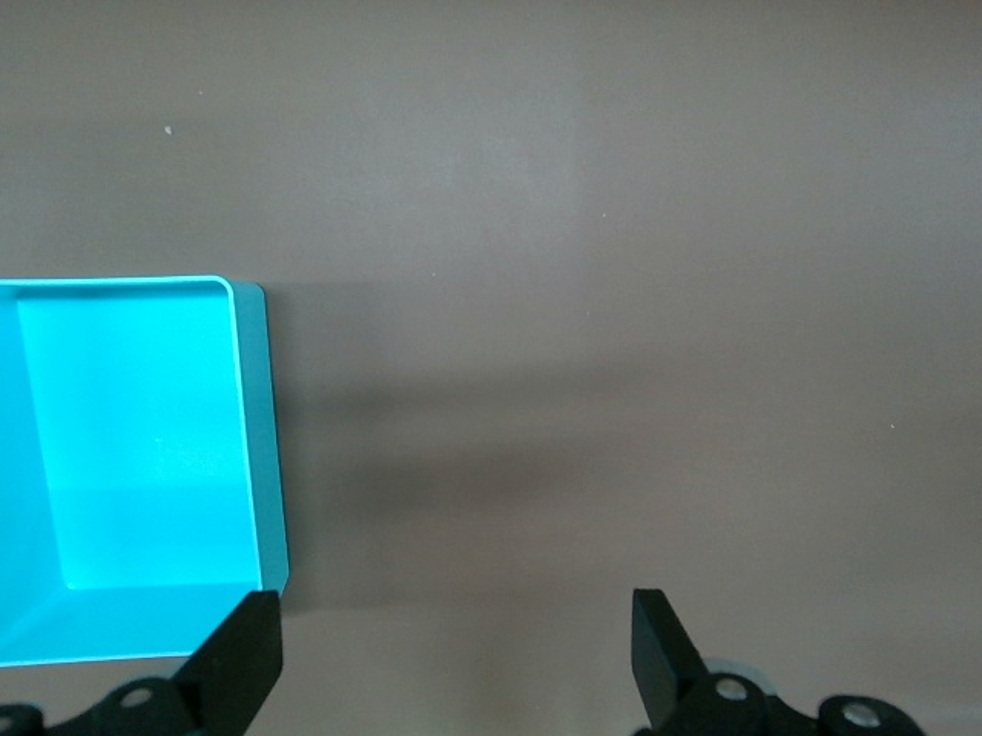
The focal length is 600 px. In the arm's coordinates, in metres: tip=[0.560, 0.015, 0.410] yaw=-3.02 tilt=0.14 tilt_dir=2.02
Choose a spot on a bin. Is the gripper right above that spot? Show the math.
Bin: pixel (261, 445)
Going straight down, the gripper lands at: (465, 347)
Error right in the image ≈ -0.179 m
Error up in the image ≈ -0.069 m
Image right, in the arm's axes = (cos(yaw), sin(yaw)) = (cos(-3.02), sin(-3.02)) = (-0.993, -0.121)
Image up, in the arm's axes = (-sin(yaw), cos(yaw)) = (0.121, -0.993)
Move = error right × image right + error up × image up = -0.179 × (-0.993, -0.121) + (-0.069) × (0.121, -0.993) = (0.169, 0.090) m
New position = tip + move = (0.560, 0.015) + (0.169, 0.090) = (0.729, 0.105) m
Length of the move = √(0.169² + 0.090²) = 0.191 m
Lined up (within 0.02 m)? 0.191 ≥ 0.02, so no
